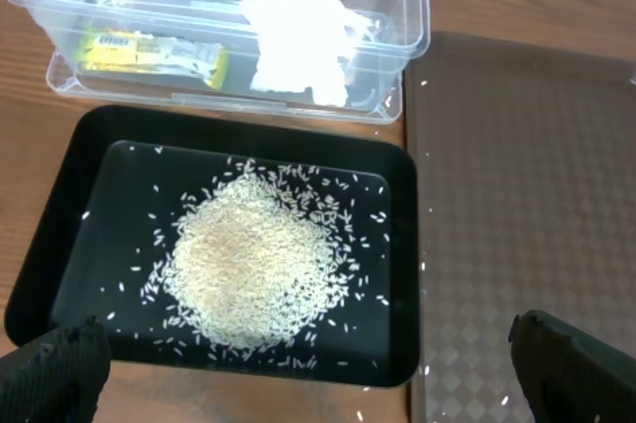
Q1. The black tray located at (96, 226) — how long is it? A rough figure will do. Answer in a sentence.
A1. End to end, the black tray located at (96, 226) spans about 274mm.

Q2. Wider than 110mm? I mean the black tray located at (96, 226). Yes or no?
A2. Yes.

Q3. Let me know the depth of the black tray located at (96, 226). A rough figure will do. Answer in a sentence.
A3. The distance between the lens and the black tray located at (96, 226) is 342mm.

Q4. The brown tray located at (574, 230) is how far from the camera? A rough figure will do. Answer in a sentence.
A4. The brown tray located at (574, 230) appears at a camera distance of 390mm.

Q5. I'd like to know the distance between the brown tray located at (574, 230) and the black tray located at (96, 226). A rough figure will do. Answer in a sentence.
A5. The estimated distance from the black tray located at (96, 226) to the brown tray located at (574, 230) is 410mm.

